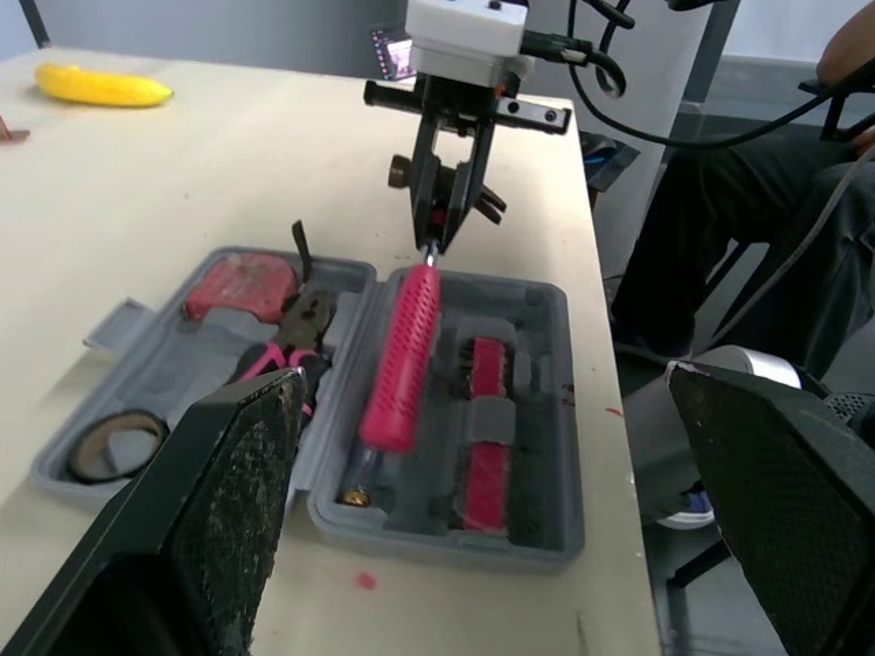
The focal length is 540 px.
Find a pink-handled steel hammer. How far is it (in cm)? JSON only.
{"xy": [401, 358], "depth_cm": 25.9}
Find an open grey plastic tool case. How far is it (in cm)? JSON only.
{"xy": [542, 451], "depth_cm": 26.6}
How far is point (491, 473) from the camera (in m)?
0.245
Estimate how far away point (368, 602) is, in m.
0.213
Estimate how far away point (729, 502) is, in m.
0.085
